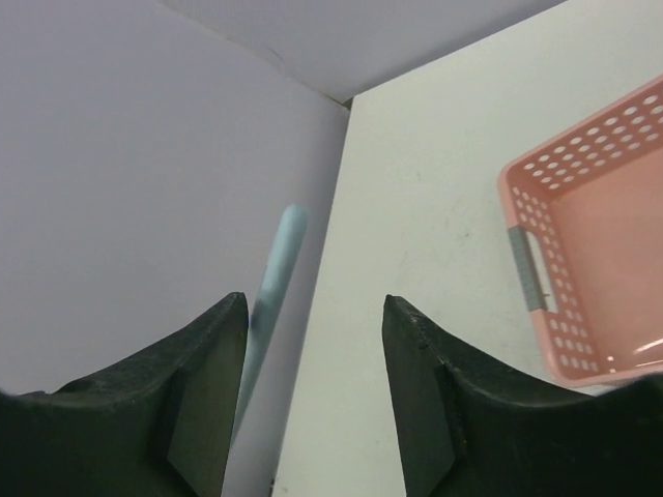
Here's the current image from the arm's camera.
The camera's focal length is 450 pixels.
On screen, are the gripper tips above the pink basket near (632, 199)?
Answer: no
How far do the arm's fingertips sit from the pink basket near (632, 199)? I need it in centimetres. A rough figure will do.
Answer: 39 cm
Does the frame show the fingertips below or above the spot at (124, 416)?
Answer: above
